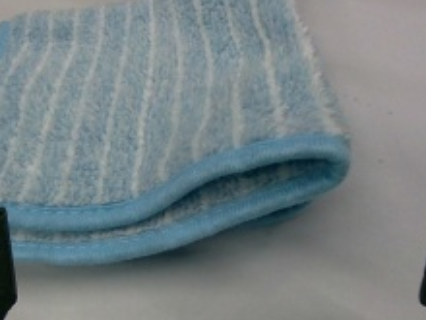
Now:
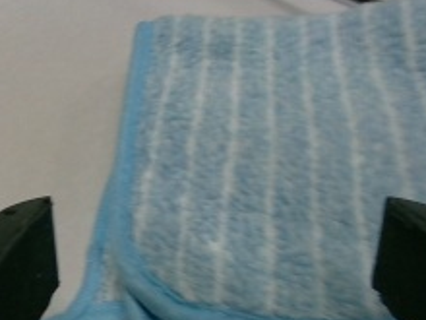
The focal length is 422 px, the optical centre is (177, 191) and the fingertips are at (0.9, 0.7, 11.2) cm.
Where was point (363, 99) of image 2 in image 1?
[163, 52]
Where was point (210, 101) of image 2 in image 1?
[45, 70]
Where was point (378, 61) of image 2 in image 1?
[178, 23]
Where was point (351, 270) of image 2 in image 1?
[125, 168]
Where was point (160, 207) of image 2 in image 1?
out of view
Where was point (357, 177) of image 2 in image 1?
[144, 105]
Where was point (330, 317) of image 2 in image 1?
[103, 201]
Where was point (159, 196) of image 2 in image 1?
out of view
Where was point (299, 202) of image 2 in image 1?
[97, 129]
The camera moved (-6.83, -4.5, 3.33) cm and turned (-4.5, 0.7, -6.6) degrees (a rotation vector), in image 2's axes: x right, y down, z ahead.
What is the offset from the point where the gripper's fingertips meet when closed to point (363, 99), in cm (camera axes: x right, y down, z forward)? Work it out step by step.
In image 1: (163, 52)
Lens distortion: small
Corrected for the turn = (163, 52) rotated by (4.5, -0.7, 6.6) degrees = (176, 13)
Shift in x = 176 − 363 = -187 px
Pixels from centre = 176 − 177 = -1 px
Depth = (focal length × move right − pixels from centre × move ahead) / shift = (422 × (-6.83) − (-1) × 3.33) / (-187) = (-2882.26 − (-3.33)) / (-187) = -2878.93 / (-187) = 15.4 cm
Right of the camera = (x − centre x) × depth / focal length = (363 − 177) × 15.4 / 422 = 6.8 cm
Down from the camera = (y − centre y) × depth / focal length = (99 − 191) × 15.4 / 422 = -3.4 cm
From the fingertips = (right, down, depth) − fingertips = (6.8, -3.4, 15.4) − (0.9, 0.7, 11.2) = (5.9, -4.1, 4.2) cm
If I closed now, would that point be between the fingertips? no
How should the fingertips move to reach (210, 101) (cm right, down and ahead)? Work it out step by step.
In image 1: (45, 70)
Lens distortion: small
Corrected for the turn = (45, 70) rotated by (4.5, -0.7, 6.6) degrees = (53, 17)
Shift in x = 53 − 210 = -157 px
Pixels from centre = 53 − 177 = -124 px
Depth = (focal length × move right − pixels from centre × move ahead) / shift = (422 × (-6.83) − (-124) × 3.33) / (-157) = (-2882.26 − (-412.92)) / (-157) = -2469.34 / (-157) = 15.7 cm
Right of the camera = (x − centre x) × depth / focal length = (210 − 177) × 15.7 / 422 = 1.2 cm
Down from the camera = (y − centre y) × depth / focal length = (101 − 191) × 15.7 / 422 = -3.3 cm
From the fingertips = (right, down, depth) − fingertips = (1.2, -3.3, 15.7) − (0.9, 0.7, 11.2) = (0.3, -4.0, 4.5) cm
If I closed now, would that point be between the fingertips? no
